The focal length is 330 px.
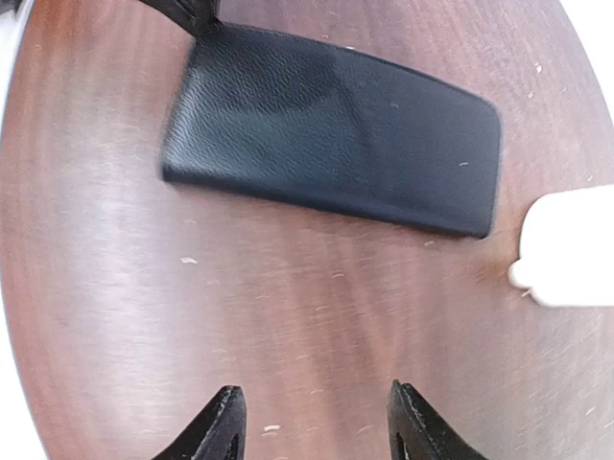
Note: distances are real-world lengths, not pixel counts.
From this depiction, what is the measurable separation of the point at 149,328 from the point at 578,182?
1.363 ft

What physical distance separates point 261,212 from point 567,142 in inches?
12.93

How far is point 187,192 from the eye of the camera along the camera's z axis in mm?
193

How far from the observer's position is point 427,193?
20.5 cm

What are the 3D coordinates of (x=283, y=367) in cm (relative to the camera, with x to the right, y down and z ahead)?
(-1.8, 8.8, 19.2)

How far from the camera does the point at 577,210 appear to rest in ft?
0.633

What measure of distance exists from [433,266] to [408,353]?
0.063 m

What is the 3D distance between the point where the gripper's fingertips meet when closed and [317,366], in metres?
0.110

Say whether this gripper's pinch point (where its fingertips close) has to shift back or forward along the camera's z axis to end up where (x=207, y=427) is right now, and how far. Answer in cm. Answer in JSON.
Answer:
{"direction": "back", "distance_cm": 2.5}

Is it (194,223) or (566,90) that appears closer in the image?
(194,223)

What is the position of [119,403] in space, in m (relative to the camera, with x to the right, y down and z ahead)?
(-0.127, 0.117, 0.168)

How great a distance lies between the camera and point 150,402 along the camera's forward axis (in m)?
0.172

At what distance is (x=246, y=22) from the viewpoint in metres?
0.213

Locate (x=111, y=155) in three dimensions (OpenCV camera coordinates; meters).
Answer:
(-0.133, -0.048, 0.185)

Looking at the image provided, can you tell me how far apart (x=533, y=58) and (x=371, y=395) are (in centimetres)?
38.2

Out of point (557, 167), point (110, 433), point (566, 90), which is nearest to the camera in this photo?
point (110, 433)

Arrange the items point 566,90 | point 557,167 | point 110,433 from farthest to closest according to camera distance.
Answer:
1. point 566,90
2. point 557,167
3. point 110,433

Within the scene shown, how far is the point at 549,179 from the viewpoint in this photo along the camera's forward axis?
0.255 metres

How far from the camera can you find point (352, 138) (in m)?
0.197

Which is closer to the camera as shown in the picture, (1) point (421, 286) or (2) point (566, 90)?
(1) point (421, 286)

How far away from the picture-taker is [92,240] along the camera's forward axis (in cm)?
17.7

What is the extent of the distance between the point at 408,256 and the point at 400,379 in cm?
8.7

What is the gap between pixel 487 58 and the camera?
25.8cm

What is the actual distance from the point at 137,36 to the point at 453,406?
1.238 ft

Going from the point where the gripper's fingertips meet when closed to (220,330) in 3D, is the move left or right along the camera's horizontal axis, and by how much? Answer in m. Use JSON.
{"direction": "left", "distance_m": 0.058}

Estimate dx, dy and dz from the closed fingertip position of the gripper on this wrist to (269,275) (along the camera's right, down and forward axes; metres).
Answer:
(-0.028, -0.025, 0.105)

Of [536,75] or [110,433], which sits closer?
[110,433]
